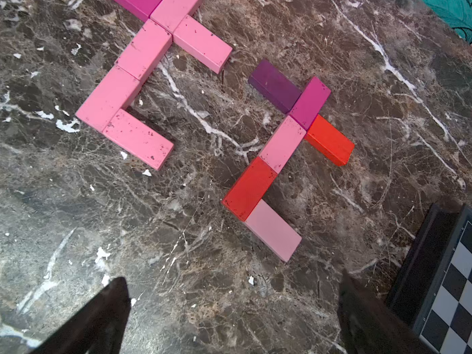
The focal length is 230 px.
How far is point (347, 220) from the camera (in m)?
0.28
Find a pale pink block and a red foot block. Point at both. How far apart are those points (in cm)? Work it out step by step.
Pale pink block: at (143, 142), depth ≈ 22.2 cm
Red foot block: at (245, 195), depth ≈ 23.8 cm
Offset in the image plane ≈ 11.1 cm
Depth offset = 23.8 − 22.2 = 1.6 cm
Total distance = √(offset in the image plane² + depth offset²) = √(11.1² + 1.6²) = 11.2 cm
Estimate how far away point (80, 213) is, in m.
0.21
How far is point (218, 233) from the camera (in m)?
0.24
